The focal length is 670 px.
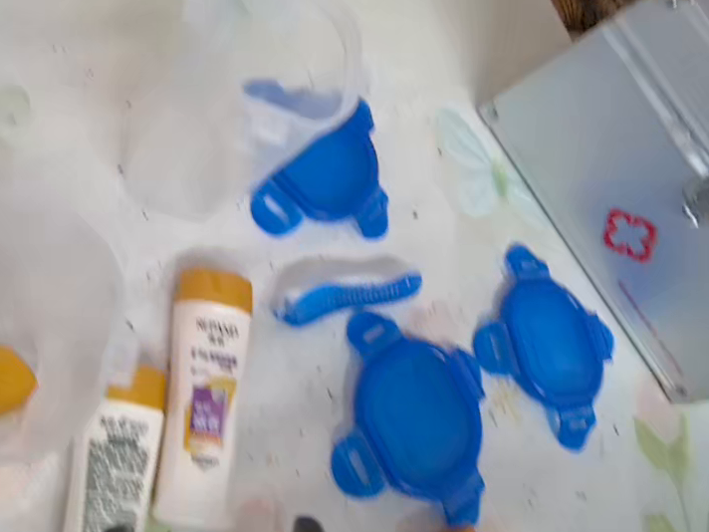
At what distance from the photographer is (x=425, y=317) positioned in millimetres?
466

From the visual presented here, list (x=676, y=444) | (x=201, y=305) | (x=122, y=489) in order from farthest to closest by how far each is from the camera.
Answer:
(x=676, y=444), (x=201, y=305), (x=122, y=489)

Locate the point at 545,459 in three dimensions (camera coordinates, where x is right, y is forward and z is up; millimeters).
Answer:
(116, 488, -115)

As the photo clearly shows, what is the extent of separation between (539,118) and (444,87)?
0.072 m

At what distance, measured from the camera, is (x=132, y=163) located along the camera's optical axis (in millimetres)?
357

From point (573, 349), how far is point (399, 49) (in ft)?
0.782

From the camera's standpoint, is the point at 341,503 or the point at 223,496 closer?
the point at 223,496

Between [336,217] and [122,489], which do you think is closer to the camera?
[122,489]

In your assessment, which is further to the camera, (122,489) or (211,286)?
(211,286)

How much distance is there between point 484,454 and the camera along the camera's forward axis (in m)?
0.462

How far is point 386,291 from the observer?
0.444 metres

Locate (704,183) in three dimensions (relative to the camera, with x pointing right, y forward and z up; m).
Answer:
(0.211, 0.471, 0.052)

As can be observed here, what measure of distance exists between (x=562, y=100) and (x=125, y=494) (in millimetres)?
380

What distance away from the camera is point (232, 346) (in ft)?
1.162

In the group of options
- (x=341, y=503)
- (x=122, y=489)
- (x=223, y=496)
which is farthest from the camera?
(x=341, y=503)

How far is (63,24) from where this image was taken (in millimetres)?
371

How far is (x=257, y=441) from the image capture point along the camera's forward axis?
37.5 cm

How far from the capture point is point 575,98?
0.497m

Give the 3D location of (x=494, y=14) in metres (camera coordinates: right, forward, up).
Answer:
(0.116, 0.603, 0.208)

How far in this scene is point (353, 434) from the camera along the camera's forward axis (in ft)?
1.325

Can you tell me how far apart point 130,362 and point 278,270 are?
0.354ft

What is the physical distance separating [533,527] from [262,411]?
7.62 inches

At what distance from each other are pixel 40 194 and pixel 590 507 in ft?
1.309
